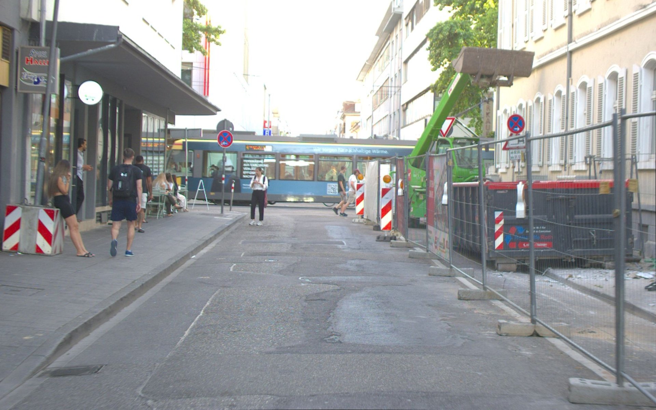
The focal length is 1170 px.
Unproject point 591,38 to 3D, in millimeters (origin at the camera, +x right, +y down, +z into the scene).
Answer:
(6543, -3974, 28824)

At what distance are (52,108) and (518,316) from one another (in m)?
11.1

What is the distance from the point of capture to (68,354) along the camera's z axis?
34.0 feet

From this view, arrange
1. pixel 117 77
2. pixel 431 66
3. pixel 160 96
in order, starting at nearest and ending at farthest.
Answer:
pixel 117 77
pixel 160 96
pixel 431 66

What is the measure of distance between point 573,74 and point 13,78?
17209 mm

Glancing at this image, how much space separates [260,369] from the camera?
368 inches

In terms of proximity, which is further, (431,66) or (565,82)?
(431,66)

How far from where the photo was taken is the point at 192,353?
34.1 ft

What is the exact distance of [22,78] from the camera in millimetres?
19230

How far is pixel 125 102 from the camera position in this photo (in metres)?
29.2

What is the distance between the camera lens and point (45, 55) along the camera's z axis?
63.5 feet

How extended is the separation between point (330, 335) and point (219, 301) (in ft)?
10.5

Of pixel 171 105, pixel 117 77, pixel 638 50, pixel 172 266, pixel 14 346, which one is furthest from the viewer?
pixel 171 105

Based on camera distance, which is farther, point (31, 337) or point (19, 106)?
point (19, 106)

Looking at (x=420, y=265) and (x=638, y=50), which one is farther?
(x=638, y=50)

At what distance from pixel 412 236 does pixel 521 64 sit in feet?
24.8

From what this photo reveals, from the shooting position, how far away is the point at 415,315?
1298 cm

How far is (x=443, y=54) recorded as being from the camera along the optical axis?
196ft

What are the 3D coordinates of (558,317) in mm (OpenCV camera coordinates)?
(2660, 1324, 13374)

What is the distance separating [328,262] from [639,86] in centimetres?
885

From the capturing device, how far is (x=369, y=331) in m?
11.6

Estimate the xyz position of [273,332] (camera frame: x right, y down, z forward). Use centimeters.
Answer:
(-52, 129, 1158)

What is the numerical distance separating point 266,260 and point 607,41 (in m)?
11.7
